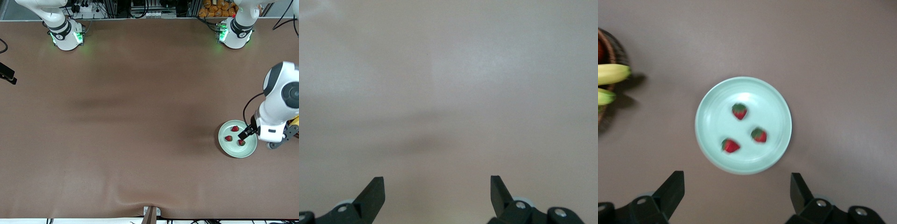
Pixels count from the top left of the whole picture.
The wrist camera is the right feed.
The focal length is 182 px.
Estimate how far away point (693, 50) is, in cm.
39.5
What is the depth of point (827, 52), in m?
0.366
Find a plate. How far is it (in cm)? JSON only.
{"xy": [778, 109], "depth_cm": 37.6}
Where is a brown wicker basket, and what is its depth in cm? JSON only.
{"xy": [609, 47], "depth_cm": 37.6}
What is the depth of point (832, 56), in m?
0.365
